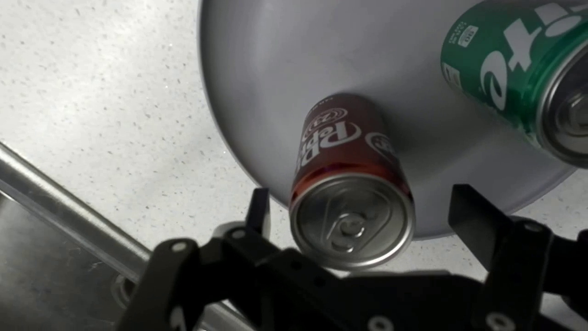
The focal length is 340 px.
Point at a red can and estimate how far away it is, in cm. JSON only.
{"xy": [347, 142], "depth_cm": 15.3}
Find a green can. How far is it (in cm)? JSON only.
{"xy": [505, 65], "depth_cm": 13.6}
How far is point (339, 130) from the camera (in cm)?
16.7
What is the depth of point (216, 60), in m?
0.21
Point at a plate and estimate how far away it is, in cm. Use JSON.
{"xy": [271, 55], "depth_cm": 21.6}
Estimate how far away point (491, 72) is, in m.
0.14
